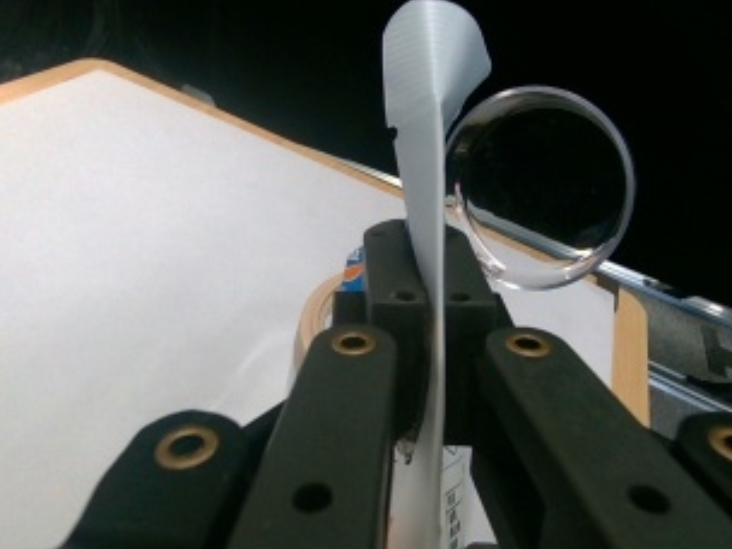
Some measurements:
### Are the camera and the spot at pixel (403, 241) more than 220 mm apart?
no

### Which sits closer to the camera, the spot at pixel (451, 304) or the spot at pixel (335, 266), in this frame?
the spot at pixel (451, 304)

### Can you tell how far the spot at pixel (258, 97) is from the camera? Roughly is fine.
about 1421 mm

